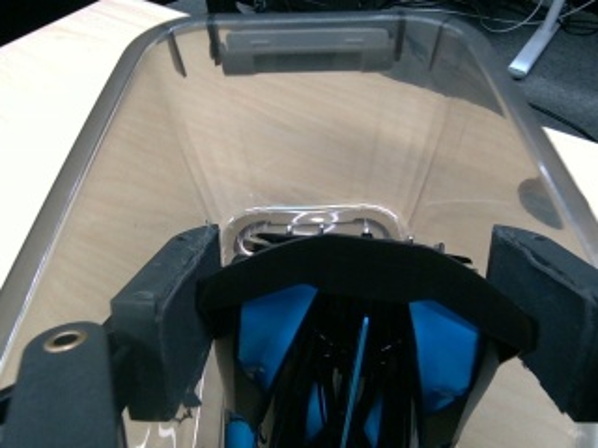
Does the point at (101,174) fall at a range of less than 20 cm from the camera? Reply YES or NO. YES
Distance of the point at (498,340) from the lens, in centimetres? approximately 7.4 cm
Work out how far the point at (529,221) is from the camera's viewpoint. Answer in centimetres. approximately 13.6 cm
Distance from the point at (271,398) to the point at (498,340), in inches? approximately 1.8 in
